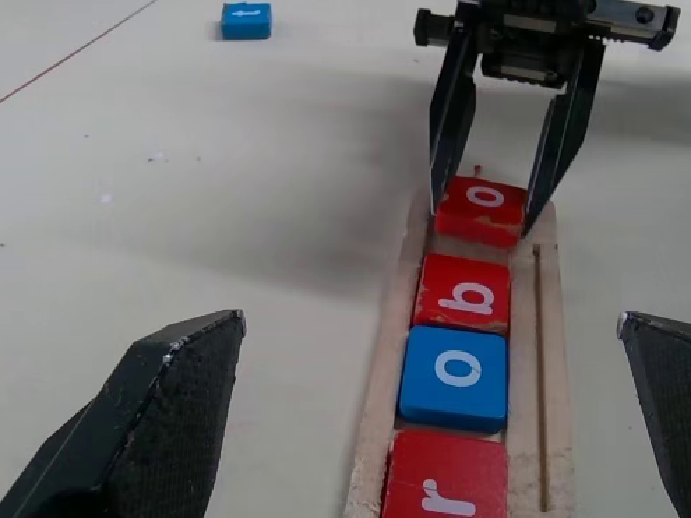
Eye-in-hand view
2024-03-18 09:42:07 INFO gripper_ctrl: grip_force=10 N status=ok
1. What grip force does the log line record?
10 N
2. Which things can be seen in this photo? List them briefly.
lettered blocks, wooden tray, black gripper fingers
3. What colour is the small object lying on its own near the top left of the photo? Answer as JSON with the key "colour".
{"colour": "blue"}
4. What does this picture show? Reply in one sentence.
A black gripper holds a red lettered block at the far end of a wooden tray with more red and blue lettered blocks in it, while another blue block lies apart on a pale surface.
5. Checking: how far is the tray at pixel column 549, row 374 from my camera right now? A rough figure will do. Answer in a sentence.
It's 7 in away.
